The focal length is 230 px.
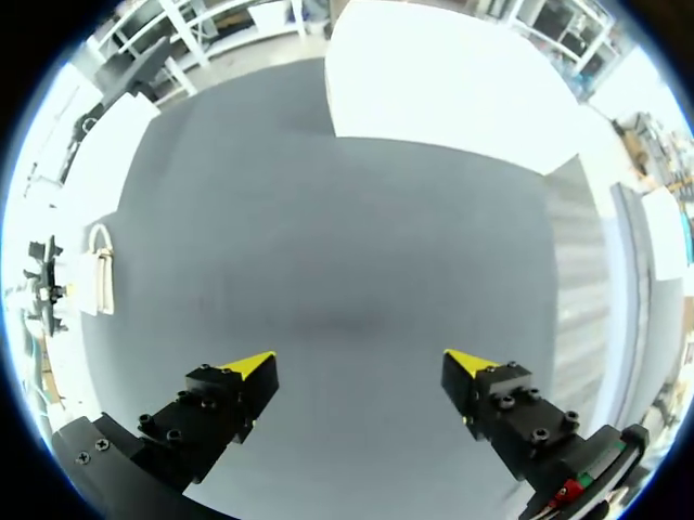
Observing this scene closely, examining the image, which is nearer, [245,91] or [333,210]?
[333,210]

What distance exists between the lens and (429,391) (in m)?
0.258

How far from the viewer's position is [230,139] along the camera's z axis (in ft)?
1.028

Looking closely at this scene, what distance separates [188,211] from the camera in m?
0.298

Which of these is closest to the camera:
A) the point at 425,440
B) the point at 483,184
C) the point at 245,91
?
the point at 425,440

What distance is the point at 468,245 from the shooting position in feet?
0.920

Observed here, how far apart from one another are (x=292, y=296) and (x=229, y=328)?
0.107 meters

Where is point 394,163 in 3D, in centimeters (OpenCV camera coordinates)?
(5.0, -14.9, 29.7)

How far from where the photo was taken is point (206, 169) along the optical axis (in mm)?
307

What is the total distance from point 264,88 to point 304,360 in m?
0.501

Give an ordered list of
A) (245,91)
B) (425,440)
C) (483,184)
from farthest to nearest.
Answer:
(245,91) → (483,184) → (425,440)

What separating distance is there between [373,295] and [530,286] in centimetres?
23.7

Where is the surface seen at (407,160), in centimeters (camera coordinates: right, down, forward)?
(6.9, -15.4, 29.7)

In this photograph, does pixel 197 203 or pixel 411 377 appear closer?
pixel 411 377

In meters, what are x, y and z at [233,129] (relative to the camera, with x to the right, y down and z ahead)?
(-0.227, -0.254, 0.316)

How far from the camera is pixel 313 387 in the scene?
0.262m

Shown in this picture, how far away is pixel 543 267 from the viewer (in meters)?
0.273

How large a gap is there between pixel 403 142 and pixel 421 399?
0.361m

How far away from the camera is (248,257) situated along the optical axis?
28.5 centimetres

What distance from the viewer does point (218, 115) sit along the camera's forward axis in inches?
12.77

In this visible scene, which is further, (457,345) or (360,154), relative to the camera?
(360,154)

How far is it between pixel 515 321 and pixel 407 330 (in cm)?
16.4

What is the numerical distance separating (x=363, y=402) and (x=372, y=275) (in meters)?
0.164
